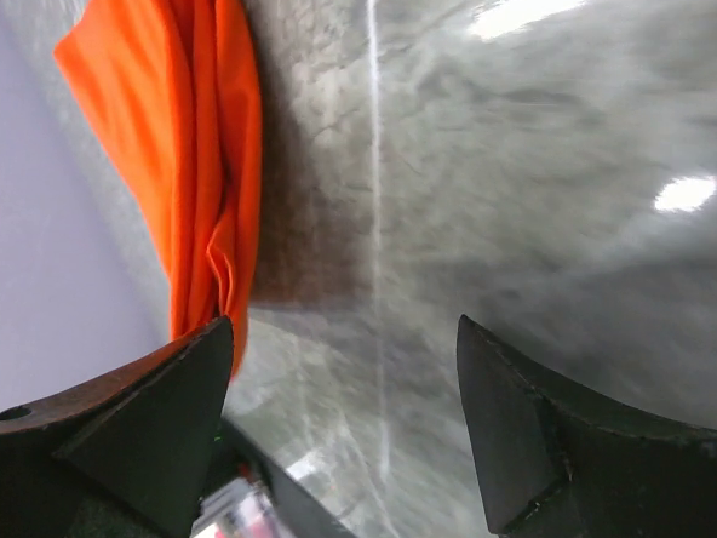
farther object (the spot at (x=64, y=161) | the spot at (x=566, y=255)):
spot at (x=64, y=161)
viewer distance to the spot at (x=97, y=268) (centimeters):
75.0
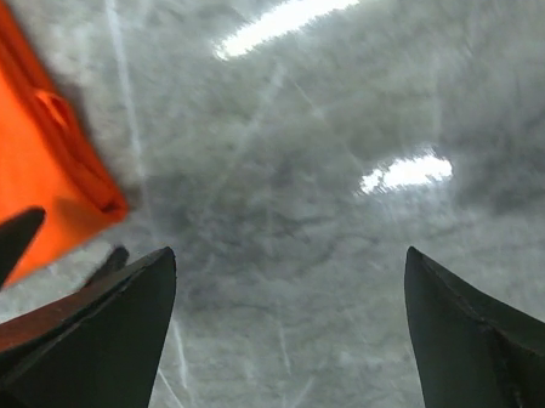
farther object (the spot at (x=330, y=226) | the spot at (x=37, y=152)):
spot at (x=37, y=152)
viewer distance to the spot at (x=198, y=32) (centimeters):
19.0
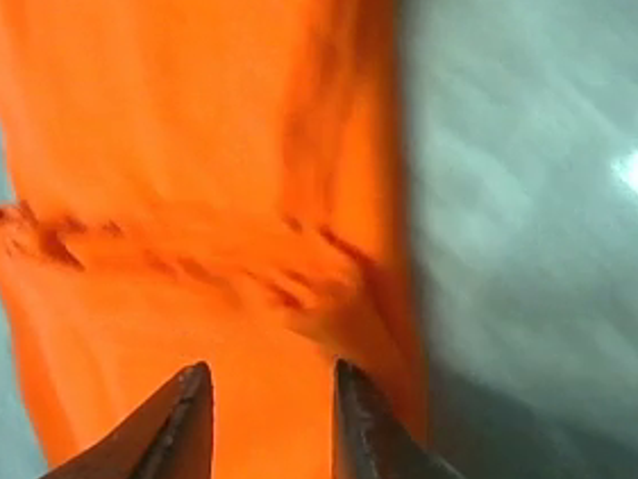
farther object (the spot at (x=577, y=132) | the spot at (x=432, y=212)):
spot at (x=432, y=212)
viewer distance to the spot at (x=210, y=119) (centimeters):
17.0
